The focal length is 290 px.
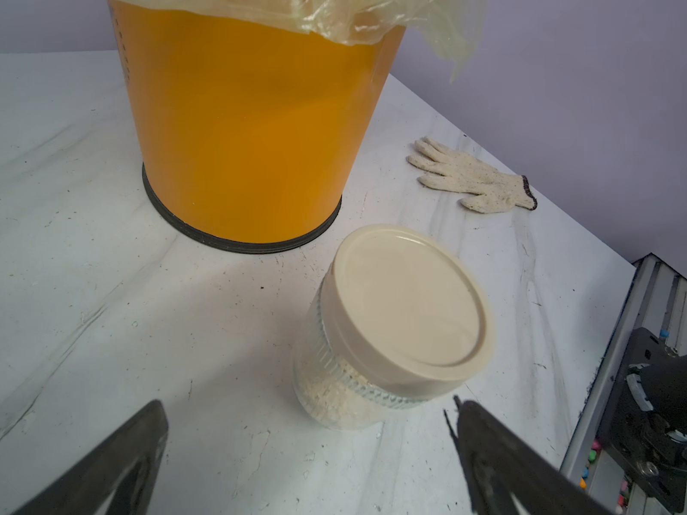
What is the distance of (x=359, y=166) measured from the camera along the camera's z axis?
0.43 metres

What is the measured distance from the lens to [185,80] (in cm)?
17.1

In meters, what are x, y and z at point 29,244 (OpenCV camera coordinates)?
(-0.264, -0.010, 0.219)

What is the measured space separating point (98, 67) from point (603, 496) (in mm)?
722

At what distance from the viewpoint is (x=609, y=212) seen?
21.97 inches

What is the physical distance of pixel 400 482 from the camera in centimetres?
22.2

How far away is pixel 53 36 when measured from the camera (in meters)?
0.36

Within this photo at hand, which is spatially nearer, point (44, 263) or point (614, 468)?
point (44, 263)

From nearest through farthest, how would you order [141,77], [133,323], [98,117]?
[141,77], [133,323], [98,117]

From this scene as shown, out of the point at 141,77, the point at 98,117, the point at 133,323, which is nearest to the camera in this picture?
the point at 141,77

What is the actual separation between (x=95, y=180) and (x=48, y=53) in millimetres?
270

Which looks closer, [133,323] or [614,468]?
[133,323]

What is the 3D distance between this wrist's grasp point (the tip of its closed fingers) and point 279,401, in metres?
0.14

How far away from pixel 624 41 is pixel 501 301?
1.401ft

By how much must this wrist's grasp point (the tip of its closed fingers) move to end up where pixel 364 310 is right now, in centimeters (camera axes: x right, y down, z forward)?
(1.7, -2.9, 2.7)

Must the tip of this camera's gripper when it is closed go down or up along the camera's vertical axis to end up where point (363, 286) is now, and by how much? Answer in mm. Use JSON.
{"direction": "up", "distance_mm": 37}

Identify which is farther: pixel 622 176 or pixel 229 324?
pixel 622 176

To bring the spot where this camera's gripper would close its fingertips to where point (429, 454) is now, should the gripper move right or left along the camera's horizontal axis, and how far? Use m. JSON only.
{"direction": "right", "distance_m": 0.076}

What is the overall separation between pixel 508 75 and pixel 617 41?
14.5 cm

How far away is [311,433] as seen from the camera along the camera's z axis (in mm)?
219

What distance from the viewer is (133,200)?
0.901ft

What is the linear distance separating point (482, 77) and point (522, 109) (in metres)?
0.10

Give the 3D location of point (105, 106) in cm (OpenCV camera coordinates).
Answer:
(-29.8, -17.7, 33.2)

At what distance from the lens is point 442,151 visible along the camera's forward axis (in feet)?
1.70

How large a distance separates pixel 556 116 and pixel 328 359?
62.6 cm

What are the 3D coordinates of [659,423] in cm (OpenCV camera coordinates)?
(30.4, 15.1, 31.3)

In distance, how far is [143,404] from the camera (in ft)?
0.63
